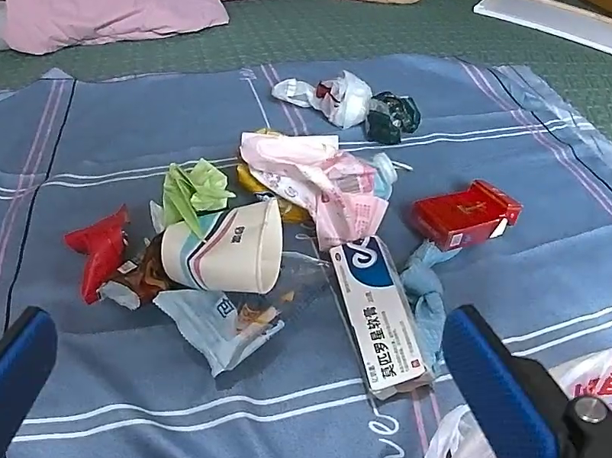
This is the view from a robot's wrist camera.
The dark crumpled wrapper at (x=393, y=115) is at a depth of 54 cm.
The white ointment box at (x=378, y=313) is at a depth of 32 cm.
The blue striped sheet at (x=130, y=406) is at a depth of 29 cm.
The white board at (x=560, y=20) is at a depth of 103 cm.
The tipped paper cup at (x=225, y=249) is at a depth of 34 cm.
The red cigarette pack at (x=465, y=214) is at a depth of 41 cm.
